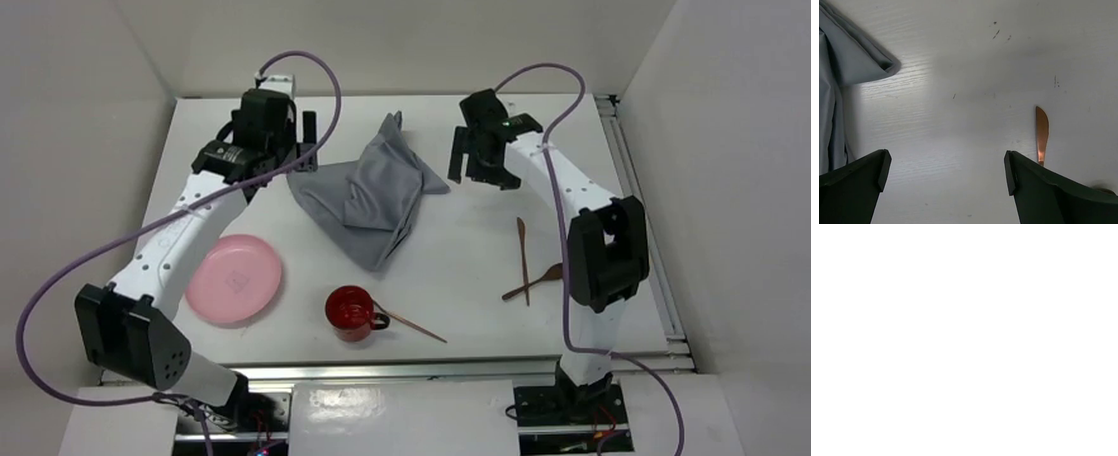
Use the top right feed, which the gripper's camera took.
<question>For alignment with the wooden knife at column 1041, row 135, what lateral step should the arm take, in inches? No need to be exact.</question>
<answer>4 inches right</answer>
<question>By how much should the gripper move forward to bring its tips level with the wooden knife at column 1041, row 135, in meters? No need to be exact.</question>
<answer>0.08 meters</answer>
